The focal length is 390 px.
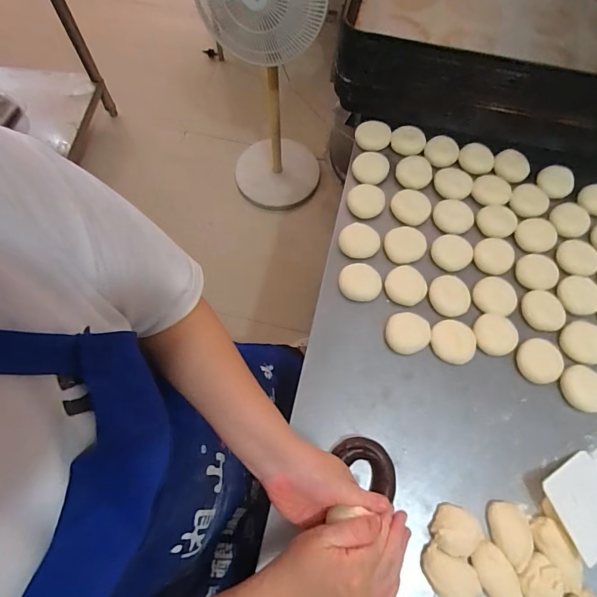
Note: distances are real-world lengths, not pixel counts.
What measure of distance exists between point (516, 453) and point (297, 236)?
4.893 feet

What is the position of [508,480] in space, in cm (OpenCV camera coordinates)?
(28.9, 25.0, 54.2)

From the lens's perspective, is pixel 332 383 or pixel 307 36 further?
pixel 307 36

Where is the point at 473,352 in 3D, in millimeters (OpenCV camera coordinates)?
(267, 81, 600)

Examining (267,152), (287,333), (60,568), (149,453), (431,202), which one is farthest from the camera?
(267,152)

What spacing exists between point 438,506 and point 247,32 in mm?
1182

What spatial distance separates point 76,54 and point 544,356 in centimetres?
212.7

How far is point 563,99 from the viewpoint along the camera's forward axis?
0.650 meters

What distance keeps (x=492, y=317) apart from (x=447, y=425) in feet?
0.607

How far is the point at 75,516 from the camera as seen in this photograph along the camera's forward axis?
23.8 centimetres

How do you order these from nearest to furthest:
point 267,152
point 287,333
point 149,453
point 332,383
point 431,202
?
1. point 149,453
2. point 332,383
3. point 431,202
4. point 287,333
5. point 267,152

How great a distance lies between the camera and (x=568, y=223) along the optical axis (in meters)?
0.691

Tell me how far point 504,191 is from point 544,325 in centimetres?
25.1

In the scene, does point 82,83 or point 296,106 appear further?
point 82,83

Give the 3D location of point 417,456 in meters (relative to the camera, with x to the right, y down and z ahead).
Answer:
(0.168, 0.222, 0.555)

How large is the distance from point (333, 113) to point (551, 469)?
1349mm

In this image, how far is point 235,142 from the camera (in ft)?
5.817

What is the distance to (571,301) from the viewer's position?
63.9 cm

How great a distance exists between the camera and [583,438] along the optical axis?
563 mm

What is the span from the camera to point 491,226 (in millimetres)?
693

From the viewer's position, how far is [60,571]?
231 mm

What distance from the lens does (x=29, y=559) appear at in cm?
21.5

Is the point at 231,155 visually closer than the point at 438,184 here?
No
